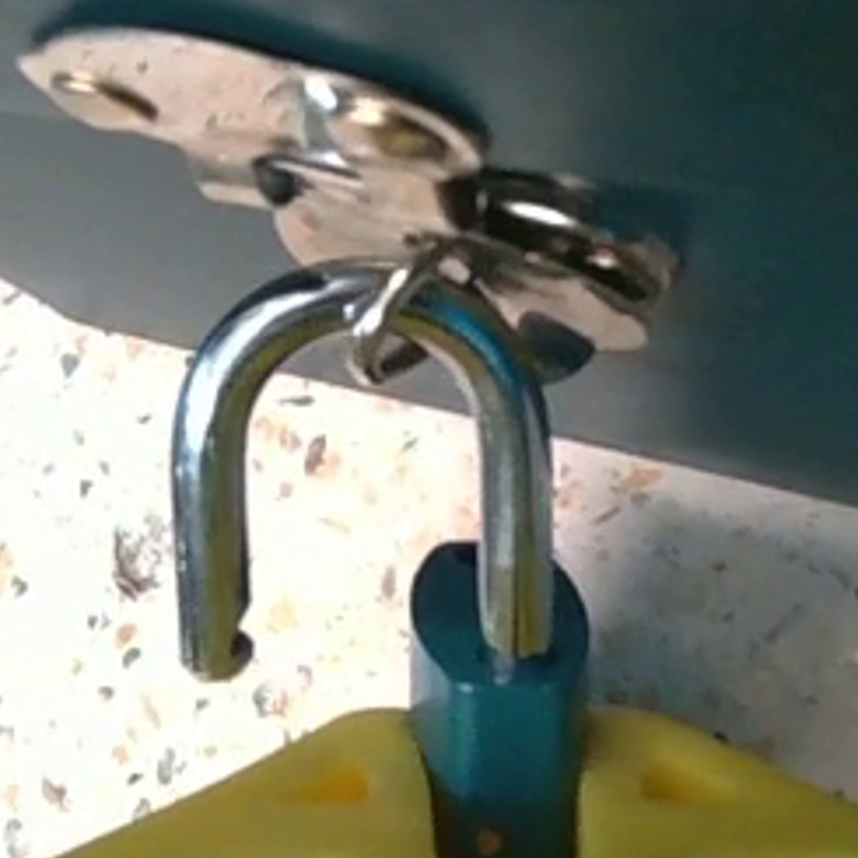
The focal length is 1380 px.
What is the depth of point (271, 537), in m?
0.126
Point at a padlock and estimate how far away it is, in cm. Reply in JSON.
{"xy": [502, 635], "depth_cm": 8.1}
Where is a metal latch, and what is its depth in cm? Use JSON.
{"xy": [362, 176], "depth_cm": 6.3}
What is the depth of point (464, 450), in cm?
12.1
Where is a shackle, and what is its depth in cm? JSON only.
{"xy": [299, 309], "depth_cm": 7.8}
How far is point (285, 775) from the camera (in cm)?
8.1
